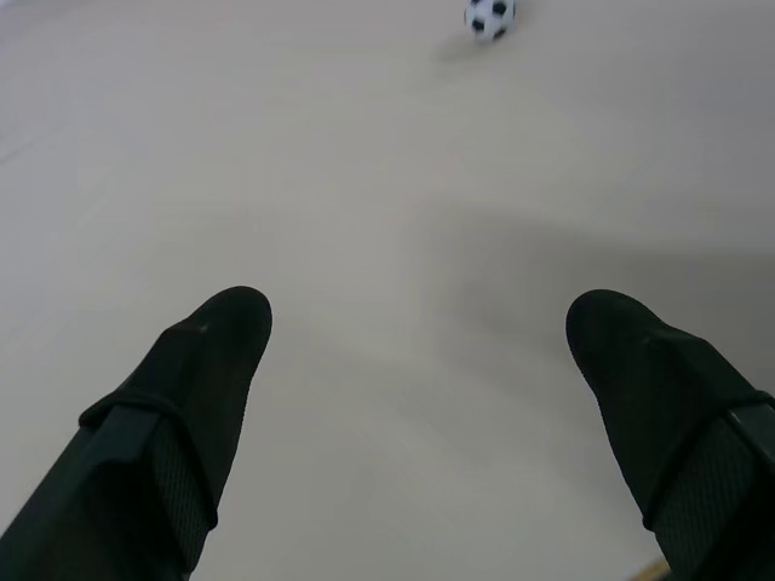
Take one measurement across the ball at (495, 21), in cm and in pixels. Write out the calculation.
True span: about 2.6 cm
Opposite edges: (465, 21), (514, 21)
Span in the image = 514 - 465 = 49 px
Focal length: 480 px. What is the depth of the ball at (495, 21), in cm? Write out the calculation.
Distance from the camera = focal length * true span / span in the image = 480 * 2.6 / 49 = 25.5 cm
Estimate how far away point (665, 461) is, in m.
0.069
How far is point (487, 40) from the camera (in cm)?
25.6
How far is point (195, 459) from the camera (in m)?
0.066
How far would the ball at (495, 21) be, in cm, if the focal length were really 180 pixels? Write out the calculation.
Distance from the camera = focal length * true span / span in the image = 180 * 2.6 / 49 = 9.6 cm
